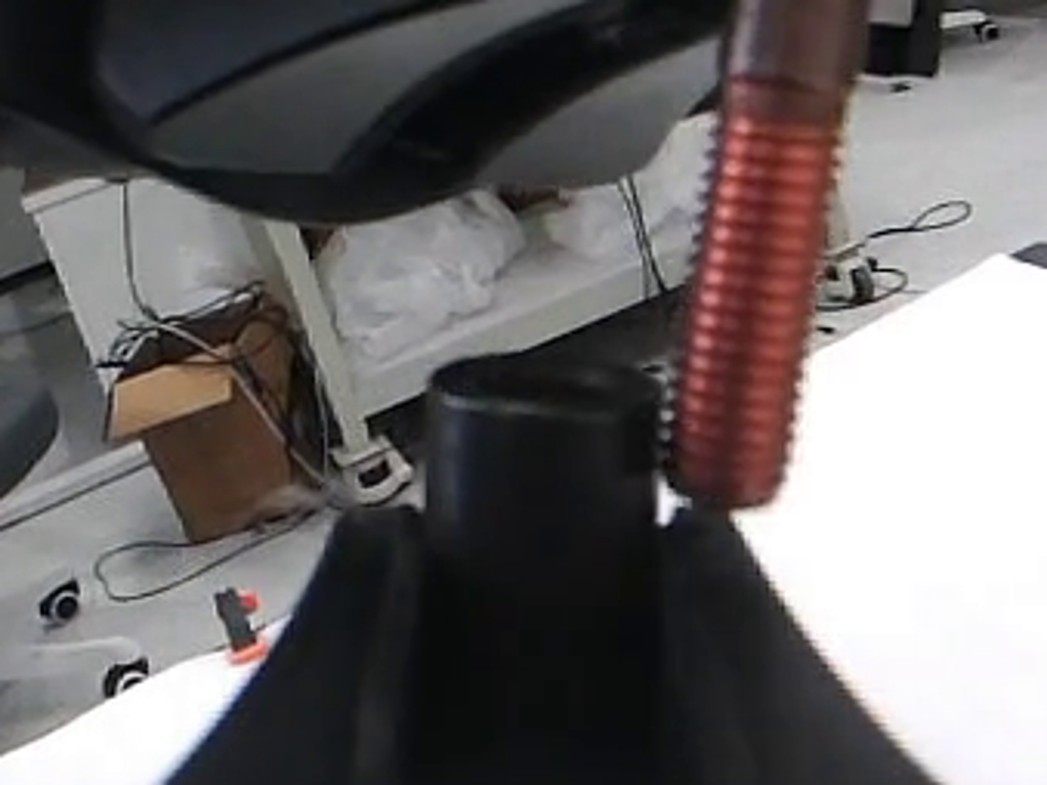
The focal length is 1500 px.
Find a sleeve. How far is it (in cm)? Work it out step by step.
Location: (538, 594)
Edge pixels: (420, 595), (658, 604)
Span in pixels = √((658 − 420)² + (604 − 595)²) = 238 px
Real span ≈ 1.6 cm
Distance from the camera = focal length × real span / span in pixels = 1500 × 1.6 / 238 = 10.1 cm
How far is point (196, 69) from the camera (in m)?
0.138
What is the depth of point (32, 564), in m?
2.792
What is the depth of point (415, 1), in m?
0.125
